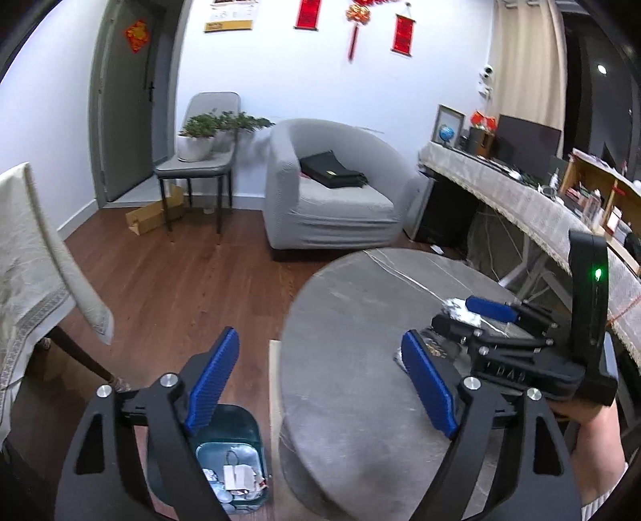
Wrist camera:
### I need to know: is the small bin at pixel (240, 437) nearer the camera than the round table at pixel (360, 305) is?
no

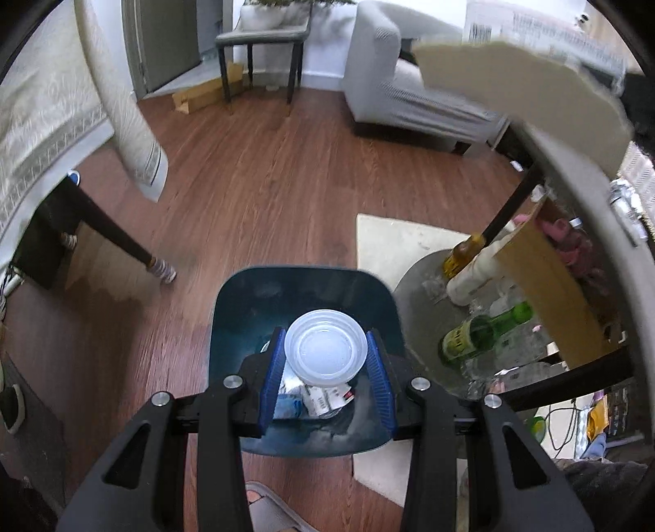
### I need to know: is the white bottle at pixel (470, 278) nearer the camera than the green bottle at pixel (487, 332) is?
no

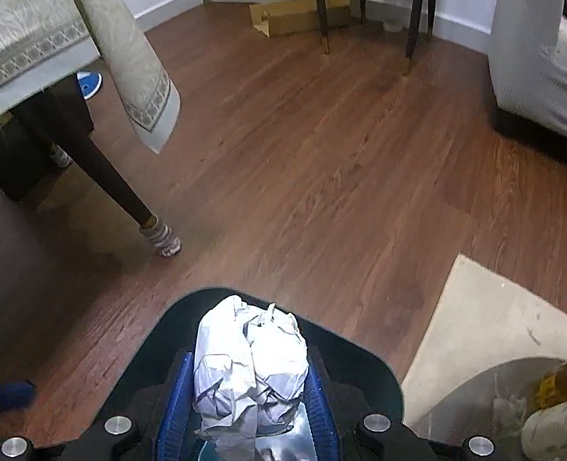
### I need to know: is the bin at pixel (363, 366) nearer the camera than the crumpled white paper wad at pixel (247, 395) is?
no

